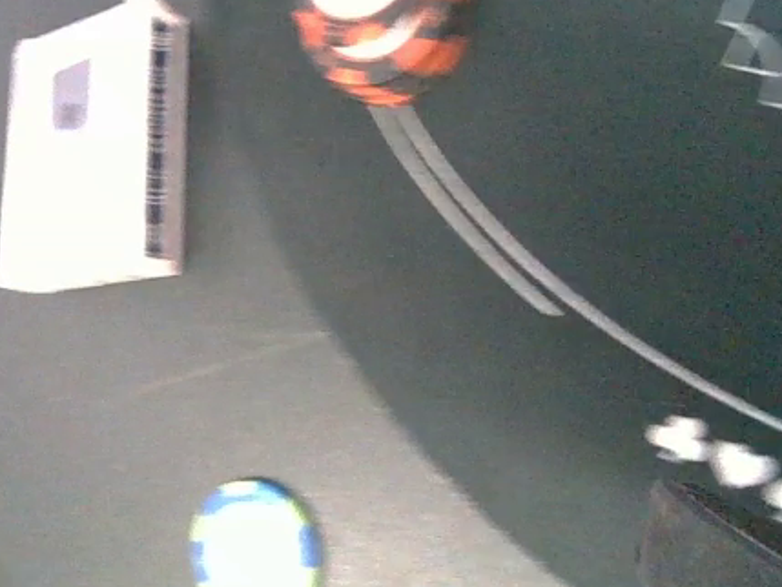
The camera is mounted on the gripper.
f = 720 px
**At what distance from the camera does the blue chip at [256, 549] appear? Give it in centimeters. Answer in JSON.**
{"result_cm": 19.5}

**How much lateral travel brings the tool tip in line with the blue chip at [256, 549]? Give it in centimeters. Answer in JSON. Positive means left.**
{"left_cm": 1.4}

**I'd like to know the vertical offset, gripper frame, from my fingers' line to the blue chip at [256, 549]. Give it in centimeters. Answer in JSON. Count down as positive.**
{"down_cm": 8.1}

